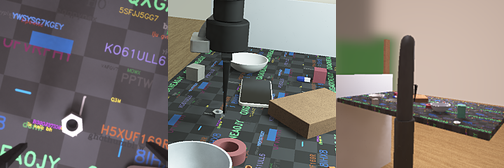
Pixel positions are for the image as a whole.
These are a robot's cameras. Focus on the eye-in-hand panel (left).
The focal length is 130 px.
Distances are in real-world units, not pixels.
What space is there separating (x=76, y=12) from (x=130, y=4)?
0.187 feet

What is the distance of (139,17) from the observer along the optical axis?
0.439 feet

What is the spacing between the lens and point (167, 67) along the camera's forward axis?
133 millimetres

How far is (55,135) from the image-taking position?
132 millimetres

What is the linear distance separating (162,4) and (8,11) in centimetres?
16.3

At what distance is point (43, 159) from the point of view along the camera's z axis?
0.132m

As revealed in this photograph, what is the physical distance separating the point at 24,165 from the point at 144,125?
0.131m

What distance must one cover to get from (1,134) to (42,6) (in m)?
0.141

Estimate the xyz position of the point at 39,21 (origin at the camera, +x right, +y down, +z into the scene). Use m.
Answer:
(-0.047, -0.066, 0.134)

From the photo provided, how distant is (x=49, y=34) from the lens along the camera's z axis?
0.438 feet

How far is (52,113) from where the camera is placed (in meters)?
0.132

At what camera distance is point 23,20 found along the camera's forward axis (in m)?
0.134

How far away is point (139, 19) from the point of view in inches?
5.27

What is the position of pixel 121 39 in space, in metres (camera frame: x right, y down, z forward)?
(0.039, -0.047, 0.134)
